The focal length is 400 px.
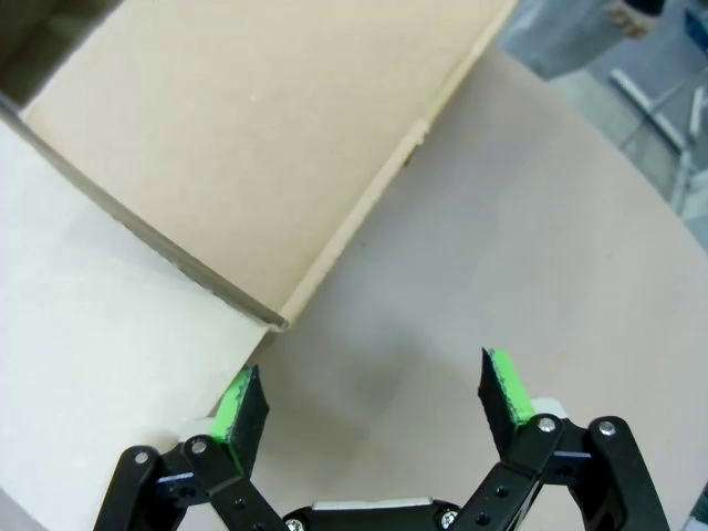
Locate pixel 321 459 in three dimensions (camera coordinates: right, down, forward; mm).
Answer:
(-23, 122, 242)

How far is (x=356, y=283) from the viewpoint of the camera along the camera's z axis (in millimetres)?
257

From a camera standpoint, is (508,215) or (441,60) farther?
(508,215)

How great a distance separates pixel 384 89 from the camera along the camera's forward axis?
145 millimetres

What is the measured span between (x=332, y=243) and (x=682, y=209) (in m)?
1.78

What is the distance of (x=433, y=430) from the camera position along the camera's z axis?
0.829 ft

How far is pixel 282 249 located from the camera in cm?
13.2

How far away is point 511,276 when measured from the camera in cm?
27.1

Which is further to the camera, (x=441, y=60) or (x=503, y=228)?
(x=503, y=228)

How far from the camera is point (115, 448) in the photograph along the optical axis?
0.391 ft

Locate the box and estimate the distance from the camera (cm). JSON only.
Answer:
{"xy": [256, 133], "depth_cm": 13.5}

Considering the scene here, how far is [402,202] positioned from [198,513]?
0.834 feet

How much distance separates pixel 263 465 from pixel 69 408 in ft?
0.48

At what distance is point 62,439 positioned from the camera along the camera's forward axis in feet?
0.38

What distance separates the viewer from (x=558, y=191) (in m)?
0.28

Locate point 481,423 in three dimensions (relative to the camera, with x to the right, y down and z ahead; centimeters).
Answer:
(8.6, 10.5, 25.7)

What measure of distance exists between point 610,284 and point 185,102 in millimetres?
315

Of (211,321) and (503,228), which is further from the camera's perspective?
(503,228)
